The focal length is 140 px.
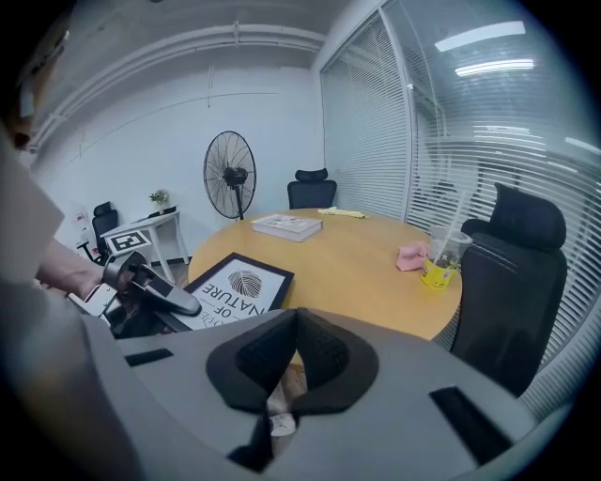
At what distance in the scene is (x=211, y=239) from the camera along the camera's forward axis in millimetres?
543

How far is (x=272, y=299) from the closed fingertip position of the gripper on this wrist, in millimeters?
138

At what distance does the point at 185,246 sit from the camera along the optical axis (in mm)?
1674

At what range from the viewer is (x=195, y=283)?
0.658 ft

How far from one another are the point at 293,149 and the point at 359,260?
1.702 m

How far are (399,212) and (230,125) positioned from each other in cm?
196.3

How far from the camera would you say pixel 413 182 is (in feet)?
2.148

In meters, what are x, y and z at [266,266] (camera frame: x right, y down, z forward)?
(-0.071, 0.063, 0.300)

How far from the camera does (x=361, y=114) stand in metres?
0.856

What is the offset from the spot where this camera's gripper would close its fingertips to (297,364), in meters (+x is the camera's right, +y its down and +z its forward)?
(0.005, 0.112, 0.042)

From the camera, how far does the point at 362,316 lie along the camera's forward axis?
208 mm

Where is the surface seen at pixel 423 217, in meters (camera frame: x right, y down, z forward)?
(0.695, -0.111, 0.636)

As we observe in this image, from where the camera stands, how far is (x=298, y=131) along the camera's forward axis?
60.39 inches

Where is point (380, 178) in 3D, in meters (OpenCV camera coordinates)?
(0.563, -0.409, 0.858)

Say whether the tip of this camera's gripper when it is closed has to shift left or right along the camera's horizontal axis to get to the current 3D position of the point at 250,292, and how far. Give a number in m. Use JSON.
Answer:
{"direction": "left", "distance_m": 0.076}

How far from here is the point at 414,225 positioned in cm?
69.4

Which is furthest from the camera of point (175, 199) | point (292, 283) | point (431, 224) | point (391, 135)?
point (175, 199)

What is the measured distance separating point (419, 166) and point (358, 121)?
2.148 feet

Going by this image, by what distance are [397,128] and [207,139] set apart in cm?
191.4

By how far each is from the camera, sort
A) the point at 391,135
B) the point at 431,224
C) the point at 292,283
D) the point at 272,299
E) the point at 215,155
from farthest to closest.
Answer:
the point at 215,155 → the point at 391,135 → the point at 431,224 → the point at 292,283 → the point at 272,299

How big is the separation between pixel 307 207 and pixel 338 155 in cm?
61.3

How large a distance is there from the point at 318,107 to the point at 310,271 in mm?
1982

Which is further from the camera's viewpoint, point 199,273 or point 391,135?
point 391,135

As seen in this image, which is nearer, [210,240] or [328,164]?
[210,240]

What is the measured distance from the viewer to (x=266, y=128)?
4.779ft

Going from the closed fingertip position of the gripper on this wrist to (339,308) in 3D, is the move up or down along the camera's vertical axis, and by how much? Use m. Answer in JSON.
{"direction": "down", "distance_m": 0.071}

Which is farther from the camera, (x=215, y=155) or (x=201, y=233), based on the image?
(x=201, y=233)
